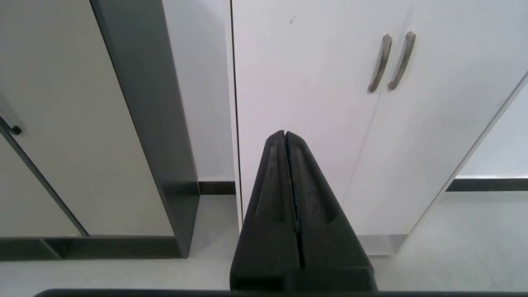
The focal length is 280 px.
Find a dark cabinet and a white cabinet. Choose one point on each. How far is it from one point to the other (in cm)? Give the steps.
Dark cabinet: at (140, 124), depth ≈ 51.3 cm
White cabinet: at (305, 82), depth ≈ 44.0 cm
Difference across the image ≈ 30.2 cm
Depth difference = 51.3 - 44.0 = 7.3 cm
Straight-line distance = √(difference across the image² + depth difference²) = √(30.2² + 7.3²) = 31.1 cm
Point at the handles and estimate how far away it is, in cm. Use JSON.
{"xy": [382, 64], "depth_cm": 41.2}
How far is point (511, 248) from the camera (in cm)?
92.1
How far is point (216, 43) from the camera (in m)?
0.68
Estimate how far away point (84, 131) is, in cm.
50.8
